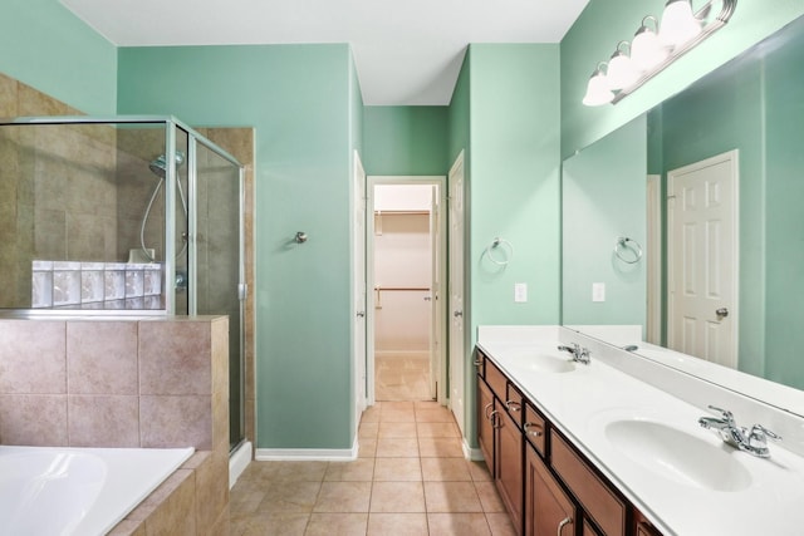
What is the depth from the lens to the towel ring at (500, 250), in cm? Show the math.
Opposite edges: (508, 241), (492, 263)
Real size across the view ≈ 17.0 cm
Size in pixels = √((508 - 492)² + (263 - 241)²) = 27 px
Focal length ≈ 360 px
Distance from the camera = focal length · real size / size in pixels = 360 · 17.0 / 27 = 226.7 cm
